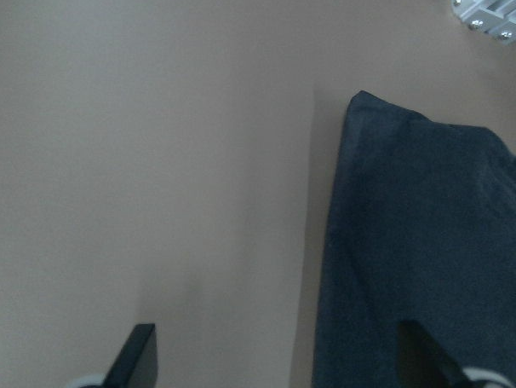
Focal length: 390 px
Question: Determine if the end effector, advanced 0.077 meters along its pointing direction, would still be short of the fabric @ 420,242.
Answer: Yep.

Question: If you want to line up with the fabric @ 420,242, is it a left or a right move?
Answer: Right.

